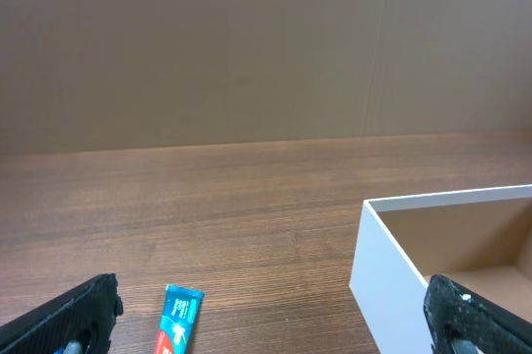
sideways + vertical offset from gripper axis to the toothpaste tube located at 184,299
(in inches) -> Left 3.1 in / down 6.1 in
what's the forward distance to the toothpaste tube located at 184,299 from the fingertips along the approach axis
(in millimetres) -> 140 mm
